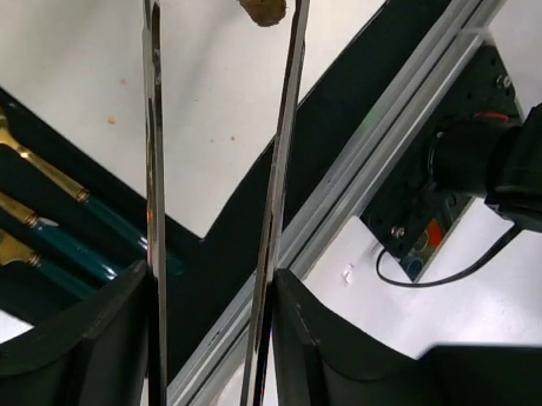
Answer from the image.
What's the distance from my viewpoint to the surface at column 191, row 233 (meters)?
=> 0.289 m
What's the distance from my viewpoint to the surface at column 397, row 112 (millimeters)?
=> 380 mm
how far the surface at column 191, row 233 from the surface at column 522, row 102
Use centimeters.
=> 36.7 cm
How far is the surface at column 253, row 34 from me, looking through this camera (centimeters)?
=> 29.1 cm
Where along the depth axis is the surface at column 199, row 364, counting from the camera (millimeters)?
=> 337 mm
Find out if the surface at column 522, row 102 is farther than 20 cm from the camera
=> yes
